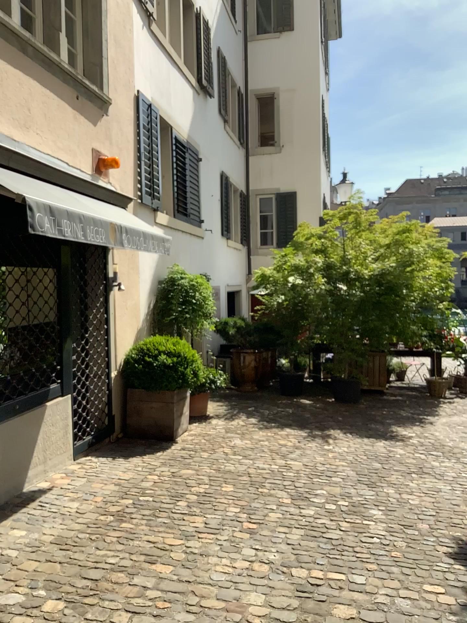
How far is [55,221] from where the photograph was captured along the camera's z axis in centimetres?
335

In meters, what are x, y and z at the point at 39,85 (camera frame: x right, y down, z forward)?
(-1.63, -1.87, 4.35)

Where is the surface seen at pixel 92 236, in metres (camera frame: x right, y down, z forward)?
(-1.06, -0.55, 3.89)

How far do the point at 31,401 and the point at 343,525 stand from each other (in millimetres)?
2641

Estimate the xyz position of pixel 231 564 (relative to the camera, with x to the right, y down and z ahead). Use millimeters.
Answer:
(-20, 1463, 2992)

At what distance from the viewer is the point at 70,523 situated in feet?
11.5

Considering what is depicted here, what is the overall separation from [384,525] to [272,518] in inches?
30.8

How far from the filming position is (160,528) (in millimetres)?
3441

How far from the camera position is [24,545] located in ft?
10.5

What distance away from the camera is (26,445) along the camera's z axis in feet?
13.7

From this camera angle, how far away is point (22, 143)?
13.0 feet

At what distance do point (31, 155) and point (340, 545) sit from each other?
3.58 m

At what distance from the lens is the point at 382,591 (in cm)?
276

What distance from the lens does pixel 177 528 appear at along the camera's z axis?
11.3ft

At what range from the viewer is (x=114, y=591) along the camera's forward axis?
8.78 feet
